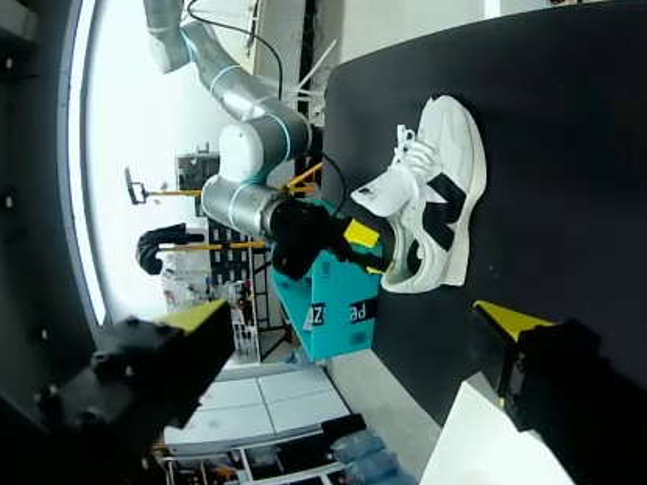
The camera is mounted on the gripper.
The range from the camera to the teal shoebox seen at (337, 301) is 0.697 m.
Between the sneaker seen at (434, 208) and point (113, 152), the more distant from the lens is point (113, 152).
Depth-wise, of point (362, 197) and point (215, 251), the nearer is point (362, 197).
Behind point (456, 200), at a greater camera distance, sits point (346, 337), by 0.333 m.
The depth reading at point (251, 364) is 3.563 m.
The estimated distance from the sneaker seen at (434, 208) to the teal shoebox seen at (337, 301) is 0.348 m.
